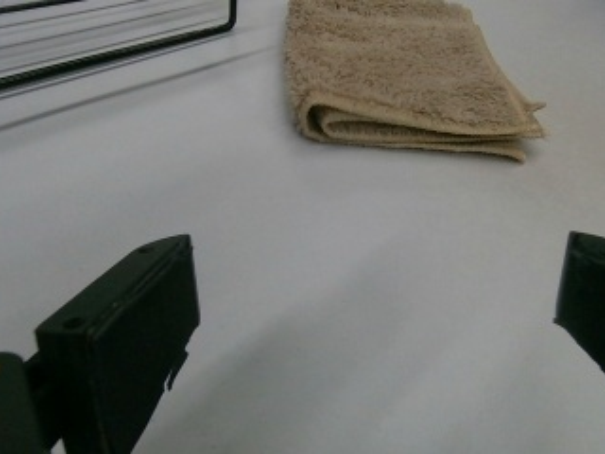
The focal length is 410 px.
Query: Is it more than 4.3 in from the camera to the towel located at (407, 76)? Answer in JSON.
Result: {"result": true}
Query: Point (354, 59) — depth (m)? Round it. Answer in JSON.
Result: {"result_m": 0.21}
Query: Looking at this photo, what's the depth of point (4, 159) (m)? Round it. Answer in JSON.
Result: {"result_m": 0.17}
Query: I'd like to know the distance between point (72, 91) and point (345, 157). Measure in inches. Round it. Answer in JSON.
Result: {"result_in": 5}
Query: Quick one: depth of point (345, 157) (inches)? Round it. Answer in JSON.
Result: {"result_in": 8}
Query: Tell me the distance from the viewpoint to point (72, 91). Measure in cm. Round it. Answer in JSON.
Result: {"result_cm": 20}
